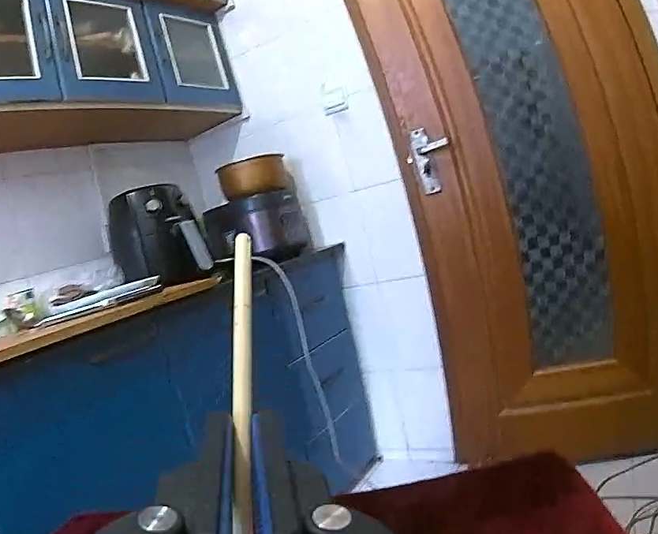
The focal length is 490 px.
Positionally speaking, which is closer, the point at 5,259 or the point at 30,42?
the point at 30,42

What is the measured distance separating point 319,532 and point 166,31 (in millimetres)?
1587

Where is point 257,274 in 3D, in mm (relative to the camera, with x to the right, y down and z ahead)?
(-179, 18, 1209)

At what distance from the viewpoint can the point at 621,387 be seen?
1166mm

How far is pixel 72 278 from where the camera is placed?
1.263 meters

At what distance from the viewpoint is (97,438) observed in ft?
2.468

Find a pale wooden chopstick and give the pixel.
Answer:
(243, 354)

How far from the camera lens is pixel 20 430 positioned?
627mm

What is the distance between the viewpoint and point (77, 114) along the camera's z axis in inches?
43.14

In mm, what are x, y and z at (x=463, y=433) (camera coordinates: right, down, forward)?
(431, 499, 1399)

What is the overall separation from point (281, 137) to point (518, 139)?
781 mm

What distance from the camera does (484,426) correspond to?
1.363m

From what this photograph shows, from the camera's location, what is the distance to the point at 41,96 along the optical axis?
95.1cm

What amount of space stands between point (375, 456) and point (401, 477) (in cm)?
15.0

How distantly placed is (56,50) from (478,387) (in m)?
1.482

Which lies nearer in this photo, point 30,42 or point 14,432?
point 14,432

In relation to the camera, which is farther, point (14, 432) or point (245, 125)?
point (245, 125)

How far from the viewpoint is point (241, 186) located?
1.441 m
